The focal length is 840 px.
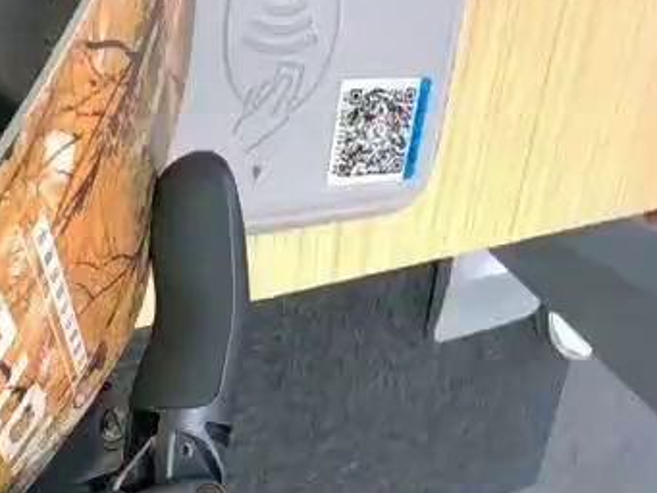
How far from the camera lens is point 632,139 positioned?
0.297 metres

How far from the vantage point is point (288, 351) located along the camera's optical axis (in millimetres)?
1320

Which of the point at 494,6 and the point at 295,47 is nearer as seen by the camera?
the point at 295,47

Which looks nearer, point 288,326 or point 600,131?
point 600,131

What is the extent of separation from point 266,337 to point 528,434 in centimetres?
85.4

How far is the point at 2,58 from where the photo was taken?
12.4 centimetres

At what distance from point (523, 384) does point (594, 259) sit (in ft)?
1.901

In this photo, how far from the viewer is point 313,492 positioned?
1503 millimetres

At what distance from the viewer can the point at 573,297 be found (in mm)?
1306

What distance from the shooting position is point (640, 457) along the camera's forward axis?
233.5cm

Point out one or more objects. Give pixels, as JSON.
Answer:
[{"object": "orange printed card", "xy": [41, 280]}]

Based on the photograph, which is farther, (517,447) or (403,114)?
(517,447)

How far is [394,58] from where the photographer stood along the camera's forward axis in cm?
17.7

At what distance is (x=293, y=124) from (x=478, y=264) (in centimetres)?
132.1

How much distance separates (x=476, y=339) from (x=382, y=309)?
0.285m

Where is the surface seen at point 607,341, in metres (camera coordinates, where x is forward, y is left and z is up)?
(1.281, -0.381, -0.137)

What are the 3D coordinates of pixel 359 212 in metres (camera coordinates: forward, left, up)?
(0.186, -0.006, 0.007)

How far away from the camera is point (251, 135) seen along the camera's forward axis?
159 millimetres
